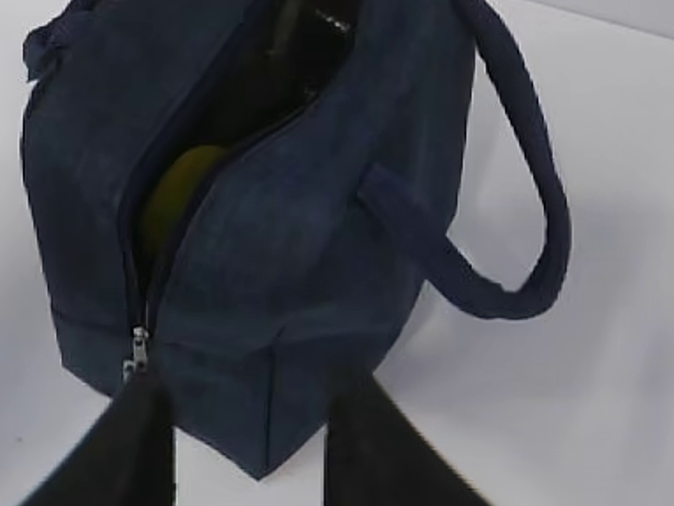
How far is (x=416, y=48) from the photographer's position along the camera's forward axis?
13.75 inches

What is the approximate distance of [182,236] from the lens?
31.4cm

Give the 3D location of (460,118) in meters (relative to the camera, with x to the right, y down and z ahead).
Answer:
(0.056, -0.062, 0.402)

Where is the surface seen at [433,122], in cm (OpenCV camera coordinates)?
(4.0, -5.5, 36.8)

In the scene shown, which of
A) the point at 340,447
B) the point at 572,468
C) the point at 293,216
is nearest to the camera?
the point at 340,447

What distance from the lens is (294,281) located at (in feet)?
1.022

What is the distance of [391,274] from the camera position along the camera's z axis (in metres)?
0.361

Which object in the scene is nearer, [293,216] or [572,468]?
[293,216]

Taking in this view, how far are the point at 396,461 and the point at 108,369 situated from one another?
1.102ft

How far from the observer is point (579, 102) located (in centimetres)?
58.2

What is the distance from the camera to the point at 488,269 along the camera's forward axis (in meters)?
0.499

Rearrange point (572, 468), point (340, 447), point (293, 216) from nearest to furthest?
1. point (340, 447)
2. point (293, 216)
3. point (572, 468)

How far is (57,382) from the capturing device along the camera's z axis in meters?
0.459

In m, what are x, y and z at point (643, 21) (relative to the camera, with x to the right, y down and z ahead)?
(0.213, -0.163, 0.633)

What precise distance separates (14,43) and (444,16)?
0.389 m

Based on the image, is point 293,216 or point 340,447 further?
point 293,216

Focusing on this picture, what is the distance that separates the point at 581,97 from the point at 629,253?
13.2cm

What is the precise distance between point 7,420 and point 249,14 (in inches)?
9.91

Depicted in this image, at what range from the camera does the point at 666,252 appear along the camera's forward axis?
0.503 metres

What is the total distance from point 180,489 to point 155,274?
0.146 metres

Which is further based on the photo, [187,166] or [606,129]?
[606,129]

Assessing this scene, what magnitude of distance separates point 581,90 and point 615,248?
5.31 inches

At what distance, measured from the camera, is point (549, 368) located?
461mm
